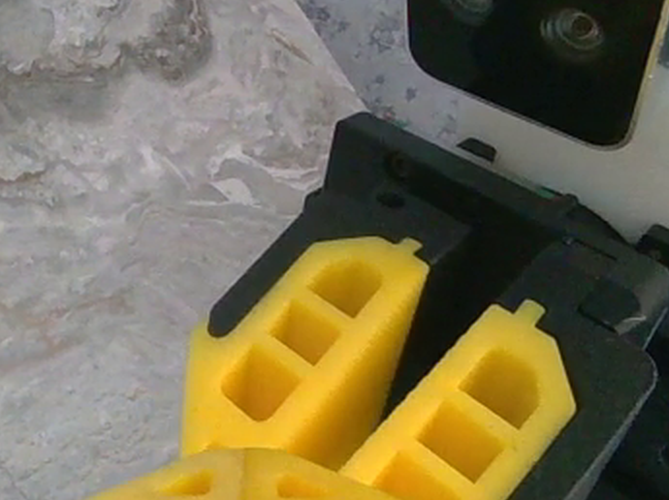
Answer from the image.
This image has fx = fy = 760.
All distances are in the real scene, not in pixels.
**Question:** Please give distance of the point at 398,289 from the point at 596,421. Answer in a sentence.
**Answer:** Going straight from the point at 398,289 to the point at 596,421 covers 3.6 cm.

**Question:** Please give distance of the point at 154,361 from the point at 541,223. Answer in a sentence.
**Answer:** Going straight from the point at 154,361 to the point at 541,223 covers 29.0 cm.

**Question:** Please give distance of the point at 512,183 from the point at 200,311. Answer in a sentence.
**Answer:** Going straight from the point at 512,183 to the point at 200,311 covers 30.5 cm.

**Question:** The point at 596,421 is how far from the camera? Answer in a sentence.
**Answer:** The camera is separated from the point at 596,421 by 11.6 cm.

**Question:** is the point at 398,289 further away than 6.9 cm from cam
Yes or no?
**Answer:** Yes.

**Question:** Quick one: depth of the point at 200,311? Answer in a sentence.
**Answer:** From the viewpoint of this photo, the point at 200,311 is 43.2 cm away.

